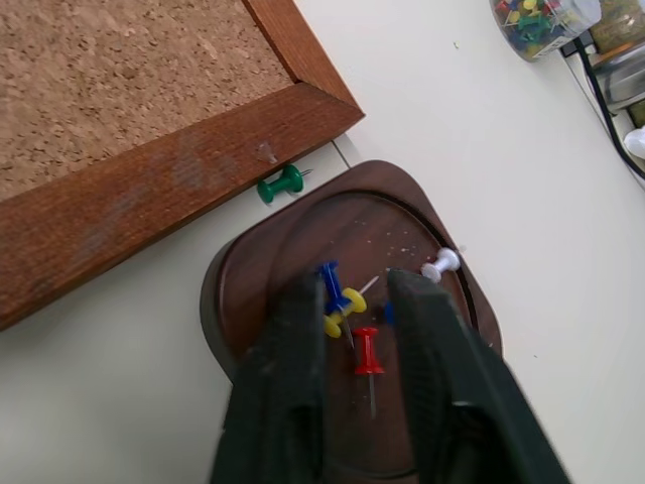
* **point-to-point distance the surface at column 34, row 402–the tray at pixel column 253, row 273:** 2.0 inches.
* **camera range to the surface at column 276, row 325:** 3.2 inches.
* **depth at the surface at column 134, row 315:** 3.7 inches.
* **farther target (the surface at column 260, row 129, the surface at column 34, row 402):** The surface at column 260, row 129.
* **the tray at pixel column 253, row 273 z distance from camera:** 3.8 inches.
